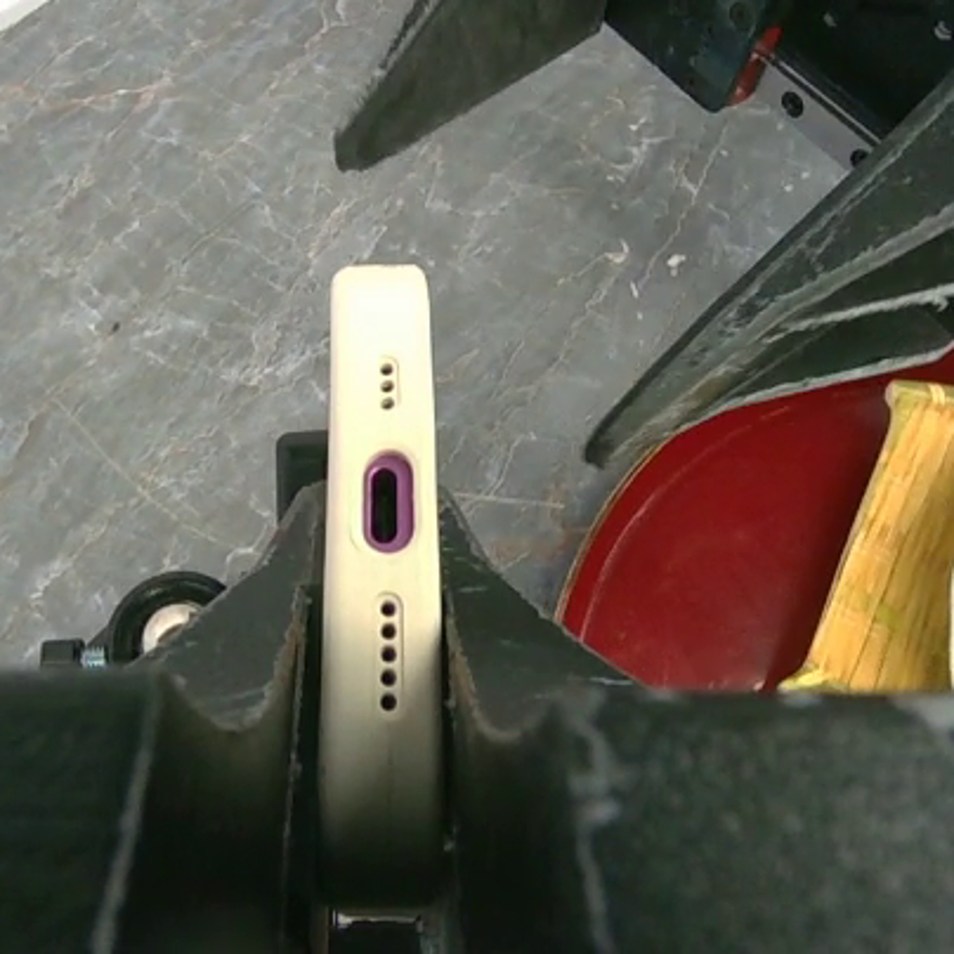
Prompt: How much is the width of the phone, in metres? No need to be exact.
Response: A grasp on the phone requires a jaw opening of about 0.01 m.

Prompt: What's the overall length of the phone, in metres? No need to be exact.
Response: The maximum extent of the phone is roughly 0.07 m.

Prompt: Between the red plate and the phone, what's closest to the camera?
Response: Comparing the red plate and the phone, the smaller distance from the camera belongs to the phone.

